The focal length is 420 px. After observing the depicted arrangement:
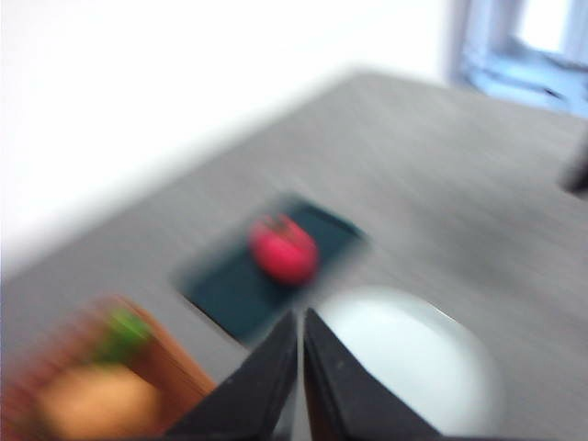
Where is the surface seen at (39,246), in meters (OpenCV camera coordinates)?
(-0.435, 0.043, 0.698)

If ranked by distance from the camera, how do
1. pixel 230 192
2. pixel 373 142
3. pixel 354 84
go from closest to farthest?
pixel 230 192 → pixel 373 142 → pixel 354 84

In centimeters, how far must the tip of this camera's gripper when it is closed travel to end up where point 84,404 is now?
38.9

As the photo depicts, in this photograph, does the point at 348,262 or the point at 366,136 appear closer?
the point at 348,262

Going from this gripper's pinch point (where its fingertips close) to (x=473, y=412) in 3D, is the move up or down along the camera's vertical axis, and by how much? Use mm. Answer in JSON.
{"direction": "down", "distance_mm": 169}

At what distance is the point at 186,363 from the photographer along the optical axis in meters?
0.438

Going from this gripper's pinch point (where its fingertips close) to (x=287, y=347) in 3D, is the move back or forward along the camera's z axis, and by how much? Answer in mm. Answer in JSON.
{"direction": "back", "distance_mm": 25}

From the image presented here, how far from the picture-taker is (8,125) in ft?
2.057

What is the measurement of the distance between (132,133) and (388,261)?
1.720 feet

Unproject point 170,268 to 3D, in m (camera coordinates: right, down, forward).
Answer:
(-0.198, 0.073, 0.635)

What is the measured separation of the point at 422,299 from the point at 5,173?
25.65 inches

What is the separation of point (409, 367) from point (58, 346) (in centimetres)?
40.1

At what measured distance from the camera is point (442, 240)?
0.644 m

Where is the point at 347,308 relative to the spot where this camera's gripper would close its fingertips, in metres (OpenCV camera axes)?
(0.061, 0.085, 0.424)

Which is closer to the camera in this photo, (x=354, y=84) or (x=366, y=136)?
(x=366, y=136)

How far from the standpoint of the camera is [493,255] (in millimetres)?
612

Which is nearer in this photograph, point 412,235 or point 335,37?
point 412,235

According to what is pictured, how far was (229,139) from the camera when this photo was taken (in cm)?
93.9

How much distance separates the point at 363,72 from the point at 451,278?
2.617 ft

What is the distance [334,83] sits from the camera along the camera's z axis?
114.5cm

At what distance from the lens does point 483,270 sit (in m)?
0.591

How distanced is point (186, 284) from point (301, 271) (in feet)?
0.553

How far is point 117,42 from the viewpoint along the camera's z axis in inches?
27.55

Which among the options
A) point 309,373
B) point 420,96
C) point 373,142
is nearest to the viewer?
point 309,373

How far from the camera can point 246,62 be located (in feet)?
3.025

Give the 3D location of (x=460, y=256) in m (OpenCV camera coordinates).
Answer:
(0.235, 0.053, 0.615)

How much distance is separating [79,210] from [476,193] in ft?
2.331
